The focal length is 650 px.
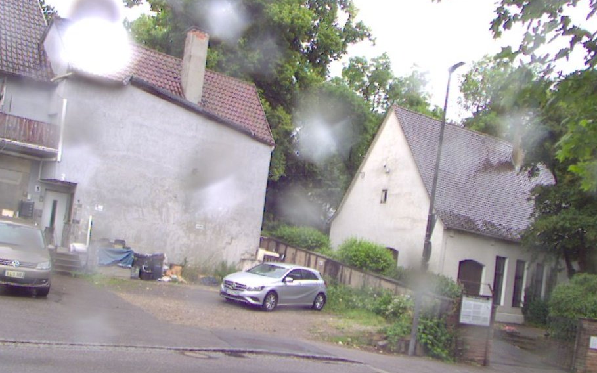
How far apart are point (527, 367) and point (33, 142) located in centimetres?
1882

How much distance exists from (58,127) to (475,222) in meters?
19.9

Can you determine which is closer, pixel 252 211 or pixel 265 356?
pixel 265 356

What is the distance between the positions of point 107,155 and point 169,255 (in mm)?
4628

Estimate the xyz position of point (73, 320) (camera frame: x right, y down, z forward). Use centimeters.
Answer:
(-438, 250, 1219)

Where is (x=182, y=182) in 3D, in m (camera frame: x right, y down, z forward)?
(-4.81, -0.15, 26.88)

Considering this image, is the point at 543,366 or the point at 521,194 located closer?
the point at 543,366

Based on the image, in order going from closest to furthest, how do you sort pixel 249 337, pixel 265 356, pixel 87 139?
pixel 265 356 < pixel 249 337 < pixel 87 139

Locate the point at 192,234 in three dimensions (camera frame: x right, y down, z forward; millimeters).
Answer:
(-4454, 1936, 27045)

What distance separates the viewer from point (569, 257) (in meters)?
31.3

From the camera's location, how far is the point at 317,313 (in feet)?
70.4

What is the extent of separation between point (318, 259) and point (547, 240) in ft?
35.4

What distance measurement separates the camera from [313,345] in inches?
620

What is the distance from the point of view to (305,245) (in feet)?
96.7

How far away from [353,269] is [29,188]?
42.1ft

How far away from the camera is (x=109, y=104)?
25347mm

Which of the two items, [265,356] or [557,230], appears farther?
[557,230]

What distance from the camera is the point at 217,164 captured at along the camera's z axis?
1093 inches

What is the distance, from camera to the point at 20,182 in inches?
961

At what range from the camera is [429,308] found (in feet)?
65.2

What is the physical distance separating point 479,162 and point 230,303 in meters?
20.6

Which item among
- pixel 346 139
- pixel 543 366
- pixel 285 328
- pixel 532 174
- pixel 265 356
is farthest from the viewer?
pixel 346 139

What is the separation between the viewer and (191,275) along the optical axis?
26.1 meters
